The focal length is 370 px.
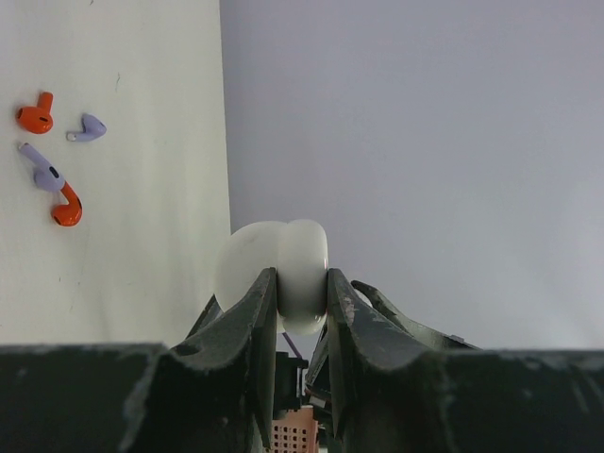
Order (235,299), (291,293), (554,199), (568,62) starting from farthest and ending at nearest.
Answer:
1. (554,199)
2. (568,62)
3. (235,299)
4. (291,293)

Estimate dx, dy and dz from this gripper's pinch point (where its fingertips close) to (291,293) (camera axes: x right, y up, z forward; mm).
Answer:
(-4, -7, -10)

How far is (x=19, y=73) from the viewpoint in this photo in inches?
8.13

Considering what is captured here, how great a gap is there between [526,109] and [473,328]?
0.475 metres

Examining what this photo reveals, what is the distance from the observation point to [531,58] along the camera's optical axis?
2.212ft

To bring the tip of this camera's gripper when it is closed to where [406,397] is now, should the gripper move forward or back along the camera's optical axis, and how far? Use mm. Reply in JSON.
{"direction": "back", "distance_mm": 114}

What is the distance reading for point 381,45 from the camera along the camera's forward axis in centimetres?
67.9

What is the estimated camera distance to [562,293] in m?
0.795

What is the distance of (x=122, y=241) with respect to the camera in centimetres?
32.0

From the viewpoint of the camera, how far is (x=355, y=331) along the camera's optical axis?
0.272ft

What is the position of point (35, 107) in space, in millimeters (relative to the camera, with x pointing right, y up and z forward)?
(-163, 71, 218)

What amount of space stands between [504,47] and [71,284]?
30.19 inches

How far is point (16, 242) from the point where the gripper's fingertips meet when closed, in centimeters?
17.3

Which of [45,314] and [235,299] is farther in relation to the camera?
[45,314]

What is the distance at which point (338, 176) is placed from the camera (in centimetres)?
74.7

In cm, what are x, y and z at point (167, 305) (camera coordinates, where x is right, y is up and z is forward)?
(-16.3, -9.2, 42.5)

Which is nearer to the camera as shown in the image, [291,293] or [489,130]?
[291,293]

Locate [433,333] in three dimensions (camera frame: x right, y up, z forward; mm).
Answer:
(75, -64, 218)

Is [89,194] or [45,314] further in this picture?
[89,194]

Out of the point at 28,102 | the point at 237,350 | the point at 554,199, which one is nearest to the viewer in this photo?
the point at 237,350

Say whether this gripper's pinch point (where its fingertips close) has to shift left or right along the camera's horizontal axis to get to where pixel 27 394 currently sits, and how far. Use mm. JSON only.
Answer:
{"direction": "left", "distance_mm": 22}

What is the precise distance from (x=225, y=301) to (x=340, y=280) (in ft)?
0.198

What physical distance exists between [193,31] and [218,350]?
0.530 metres

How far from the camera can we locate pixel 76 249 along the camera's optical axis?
0.848 feet

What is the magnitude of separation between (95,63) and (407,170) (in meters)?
0.585

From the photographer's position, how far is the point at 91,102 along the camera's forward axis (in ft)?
0.892

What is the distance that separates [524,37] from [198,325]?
75.2 cm
